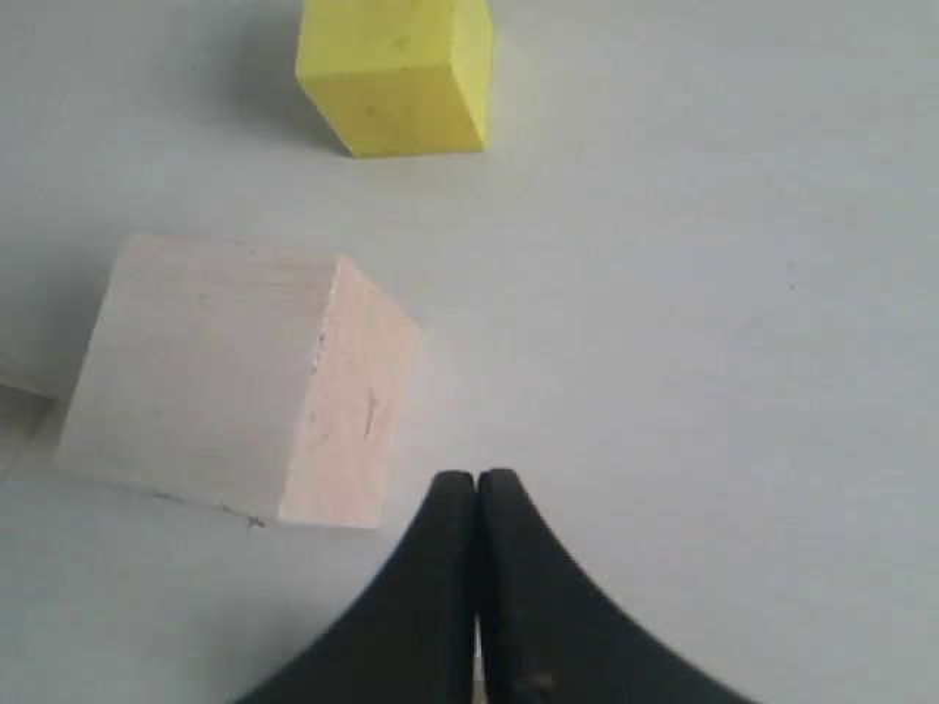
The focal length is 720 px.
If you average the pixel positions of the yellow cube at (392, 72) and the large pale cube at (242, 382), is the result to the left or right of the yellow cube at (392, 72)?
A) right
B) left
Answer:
B
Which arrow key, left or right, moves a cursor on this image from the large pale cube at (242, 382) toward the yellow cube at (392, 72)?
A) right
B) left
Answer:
A
